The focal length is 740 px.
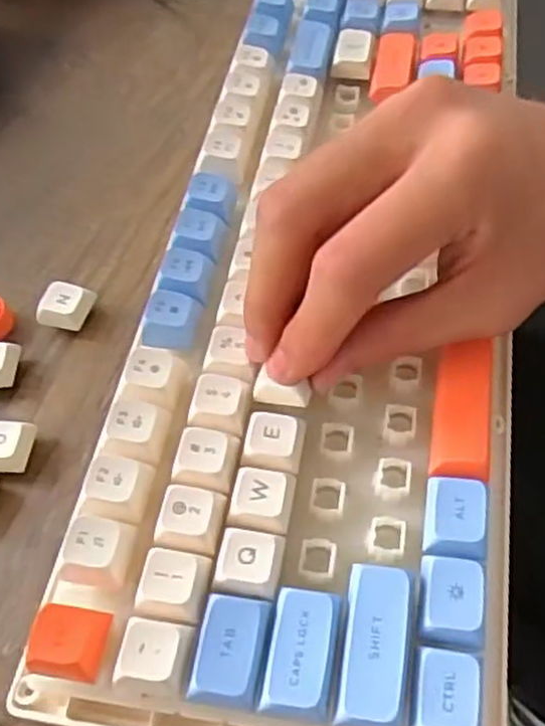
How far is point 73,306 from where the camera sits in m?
0.293

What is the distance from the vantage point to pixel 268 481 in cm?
21.9

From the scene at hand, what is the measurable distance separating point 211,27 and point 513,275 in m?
0.276

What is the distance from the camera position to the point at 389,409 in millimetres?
237

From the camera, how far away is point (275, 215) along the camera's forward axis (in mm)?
203

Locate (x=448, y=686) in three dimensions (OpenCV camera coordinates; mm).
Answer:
(44, 80, 184)

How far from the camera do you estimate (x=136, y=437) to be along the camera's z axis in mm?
225

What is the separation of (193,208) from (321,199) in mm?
84

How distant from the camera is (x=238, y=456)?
0.747ft

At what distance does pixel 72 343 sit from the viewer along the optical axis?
11.67 inches

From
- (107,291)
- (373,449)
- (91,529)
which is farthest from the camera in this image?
(107,291)

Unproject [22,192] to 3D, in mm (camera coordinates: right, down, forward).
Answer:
(-117, -80, 354)

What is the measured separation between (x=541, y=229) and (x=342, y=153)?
0.197 ft

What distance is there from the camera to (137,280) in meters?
0.310

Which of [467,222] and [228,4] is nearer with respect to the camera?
[467,222]

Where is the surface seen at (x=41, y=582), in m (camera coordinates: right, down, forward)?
(-0.073, 0.070, 0.244)

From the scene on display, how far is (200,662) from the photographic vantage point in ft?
0.630

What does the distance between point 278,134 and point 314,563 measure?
0.555 feet

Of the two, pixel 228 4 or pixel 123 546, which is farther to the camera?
pixel 228 4

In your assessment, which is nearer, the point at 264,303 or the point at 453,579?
the point at 453,579

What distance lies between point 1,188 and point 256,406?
0.198 meters

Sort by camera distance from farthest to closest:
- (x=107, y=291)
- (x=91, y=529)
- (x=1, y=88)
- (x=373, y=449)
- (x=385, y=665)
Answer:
(x=1, y=88) > (x=107, y=291) > (x=373, y=449) > (x=91, y=529) > (x=385, y=665)

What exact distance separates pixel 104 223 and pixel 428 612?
221 millimetres
